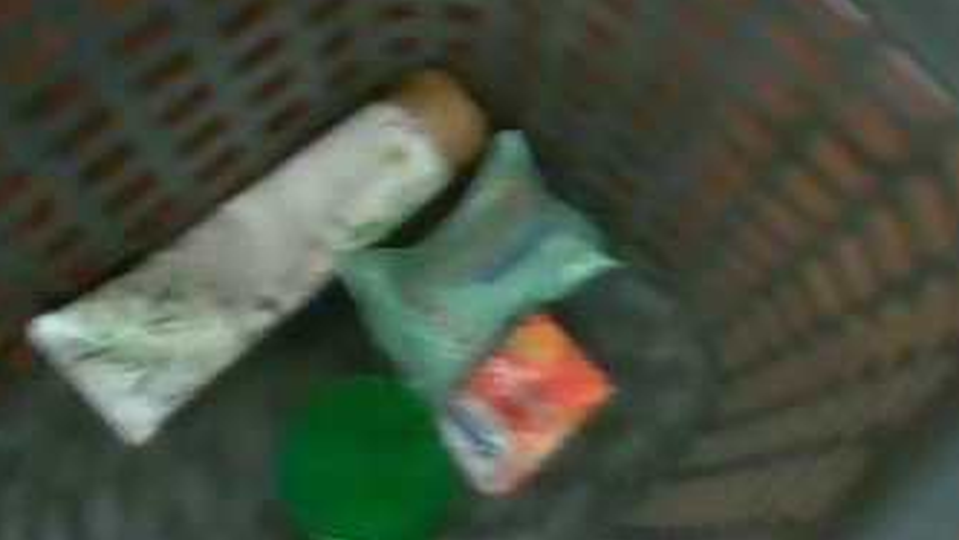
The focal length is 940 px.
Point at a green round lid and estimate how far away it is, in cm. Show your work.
Location: (365, 463)
Endpoints: (275, 466), (452, 466)
Size in pixels = 452 - 275 = 177 px
Physical size ≈ 6.5 cm
Depth = focal length * physical size / size in pixels = 940 * 6.5 / 177 = 34.5 cm
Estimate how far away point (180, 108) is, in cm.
35.7
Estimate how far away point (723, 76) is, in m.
0.331
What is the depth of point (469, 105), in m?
0.436
